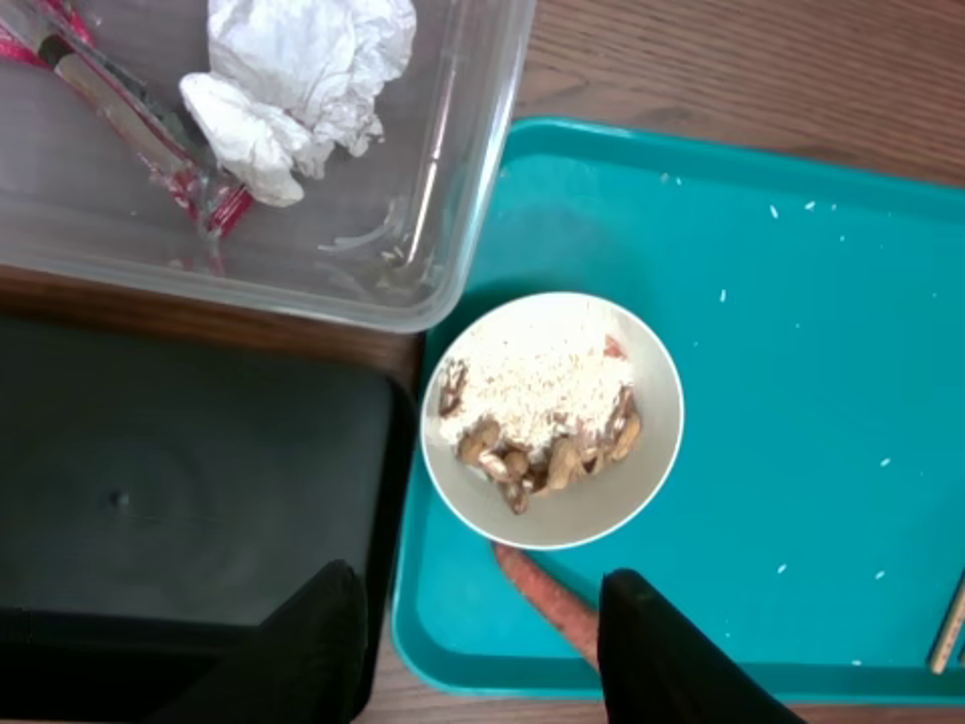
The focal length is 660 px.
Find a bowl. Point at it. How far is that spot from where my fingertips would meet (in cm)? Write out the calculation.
Where the fingertips would meet: at (480, 595), depth ≈ 9.5 cm
Bowl: at (577, 513), depth ≈ 31.7 cm
Ahead = object depth - fingertip depth = 31.7 - 9.5 = 22.2 cm
Right of the fingertips ≈ 4.5 cm
Down from the fingertips ≈ 3.9 cm
Distance = sqrt(ahead^2 + right^2 + down^2) = sqrt(22.2^2 + 4.5^2 + 3.9^2) = 23.0 cm
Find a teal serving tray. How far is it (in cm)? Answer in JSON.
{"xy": [855, 298], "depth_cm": 35.1}
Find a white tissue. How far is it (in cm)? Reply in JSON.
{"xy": [306, 53], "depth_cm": 25.1}
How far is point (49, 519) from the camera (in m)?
0.311
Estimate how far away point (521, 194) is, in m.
0.312
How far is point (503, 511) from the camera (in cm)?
31.6
